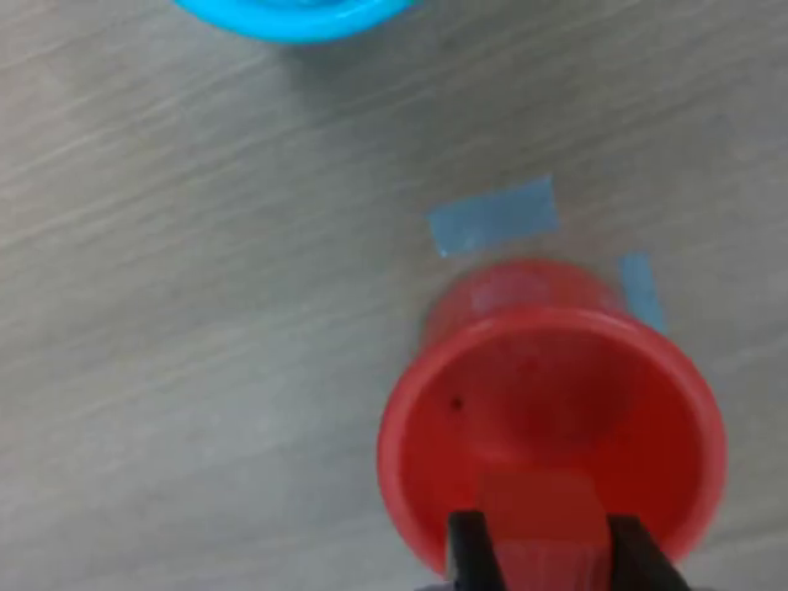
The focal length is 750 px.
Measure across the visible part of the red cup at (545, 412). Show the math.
Real size ≈ 8.9 cm
Edge pixels: (381, 421), (714, 403)
Size in pixels = √((714 − 381)² + (421 − 403)²) = 333 px
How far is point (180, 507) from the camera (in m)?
0.31
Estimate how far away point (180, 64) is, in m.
0.26
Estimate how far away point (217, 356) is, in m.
0.29
